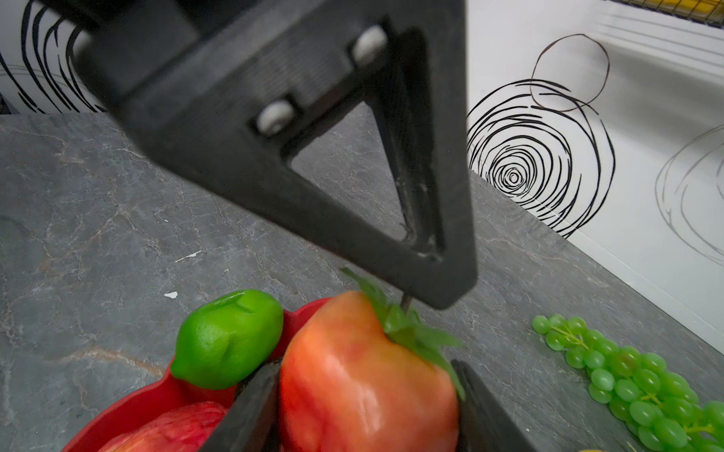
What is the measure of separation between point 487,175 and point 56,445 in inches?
27.61

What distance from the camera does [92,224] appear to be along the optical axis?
0.960 feet

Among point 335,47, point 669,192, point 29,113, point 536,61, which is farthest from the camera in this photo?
point 536,61

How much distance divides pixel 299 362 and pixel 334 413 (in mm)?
17

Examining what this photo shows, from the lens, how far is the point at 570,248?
0.481m

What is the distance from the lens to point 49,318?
226 mm

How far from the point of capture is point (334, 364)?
0.079m

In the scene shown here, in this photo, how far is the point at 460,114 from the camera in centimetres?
6.2

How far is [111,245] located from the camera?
28.2cm

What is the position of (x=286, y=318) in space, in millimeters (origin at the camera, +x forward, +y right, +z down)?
(220, -59, 67)

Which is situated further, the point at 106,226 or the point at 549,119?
the point at 549,119

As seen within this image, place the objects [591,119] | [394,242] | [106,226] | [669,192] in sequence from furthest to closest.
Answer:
[591,119] → [669,192] → [106,226] → [394,242]

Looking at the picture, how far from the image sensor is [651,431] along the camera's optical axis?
0.250 m

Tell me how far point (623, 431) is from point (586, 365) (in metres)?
0.056

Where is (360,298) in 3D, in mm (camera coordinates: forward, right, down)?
(93, 0, 22)

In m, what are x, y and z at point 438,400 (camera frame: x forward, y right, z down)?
(0.074, 0.020, 0.043)

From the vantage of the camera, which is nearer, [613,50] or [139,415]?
[139,415]

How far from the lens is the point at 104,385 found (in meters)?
0.205

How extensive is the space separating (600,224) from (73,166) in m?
0.796

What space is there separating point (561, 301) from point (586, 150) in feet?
0.913

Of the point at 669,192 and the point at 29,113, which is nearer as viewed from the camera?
the point at 29,113

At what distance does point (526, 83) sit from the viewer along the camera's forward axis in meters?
0.543

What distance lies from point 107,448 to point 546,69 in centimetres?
70.3
